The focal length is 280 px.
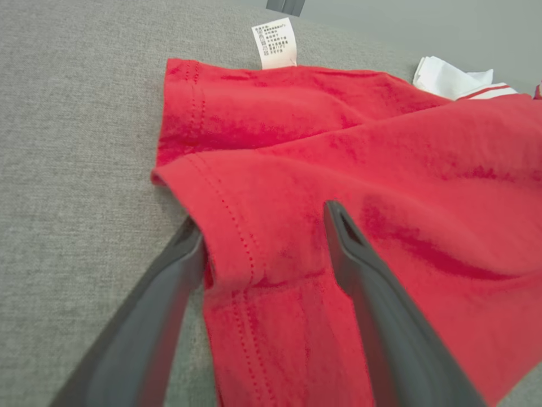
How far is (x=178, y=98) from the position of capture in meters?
0.130

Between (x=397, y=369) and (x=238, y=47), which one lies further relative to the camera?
(x=238, y=47)

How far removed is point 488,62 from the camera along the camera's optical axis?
28.07 inches

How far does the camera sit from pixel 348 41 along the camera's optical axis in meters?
0.283

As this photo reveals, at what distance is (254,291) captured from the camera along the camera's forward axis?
11.5 centimetres

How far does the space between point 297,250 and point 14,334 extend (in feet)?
0.345

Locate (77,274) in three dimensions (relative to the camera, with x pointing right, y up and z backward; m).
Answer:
(-0.074, -0.027, -0.103)

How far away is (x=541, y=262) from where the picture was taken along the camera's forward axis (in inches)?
6.10

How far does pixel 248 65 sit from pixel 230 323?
176mm

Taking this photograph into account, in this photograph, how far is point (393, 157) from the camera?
161mm

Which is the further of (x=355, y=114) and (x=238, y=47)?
(x=238, y=47)

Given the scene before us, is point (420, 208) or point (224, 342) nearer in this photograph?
point (224, 342)

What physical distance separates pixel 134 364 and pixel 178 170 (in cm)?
6.8

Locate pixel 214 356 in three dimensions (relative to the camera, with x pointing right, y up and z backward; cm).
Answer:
(-2.1, -5.6, -10.1)

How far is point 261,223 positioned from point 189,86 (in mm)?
85

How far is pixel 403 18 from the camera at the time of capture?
59.2 centimetres

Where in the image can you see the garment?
[408, 187]

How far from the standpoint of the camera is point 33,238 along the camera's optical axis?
0.103m
